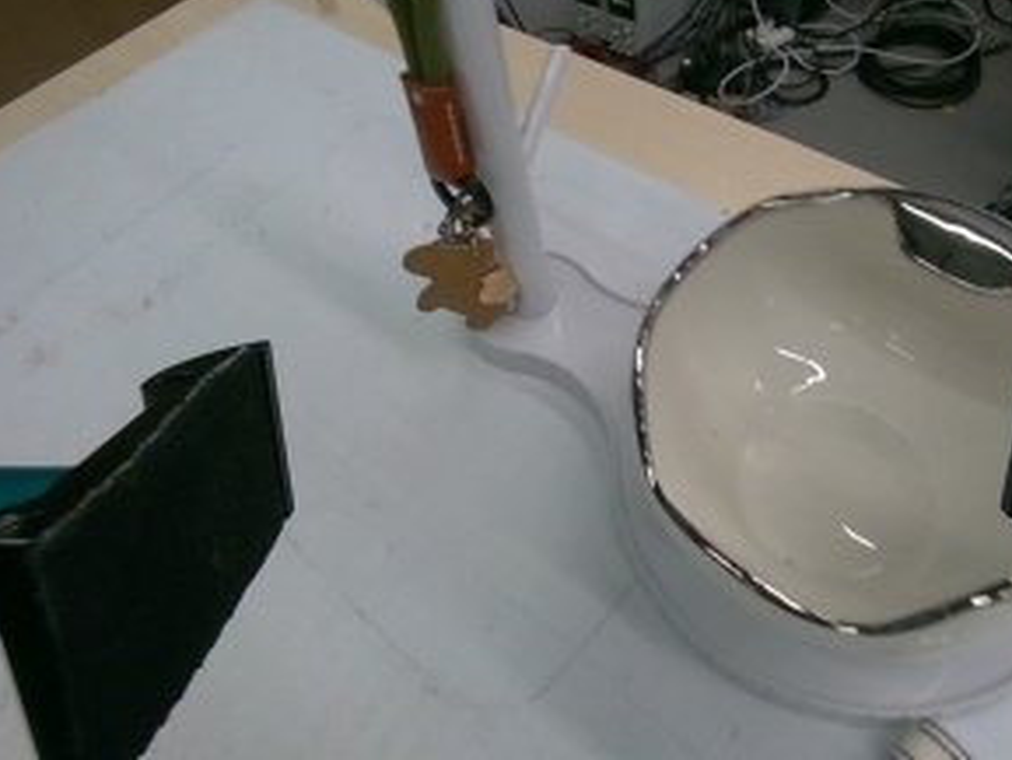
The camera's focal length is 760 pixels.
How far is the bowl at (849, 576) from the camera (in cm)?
22.7
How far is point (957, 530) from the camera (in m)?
0.247
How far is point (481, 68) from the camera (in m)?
0.231
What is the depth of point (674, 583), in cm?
25.7
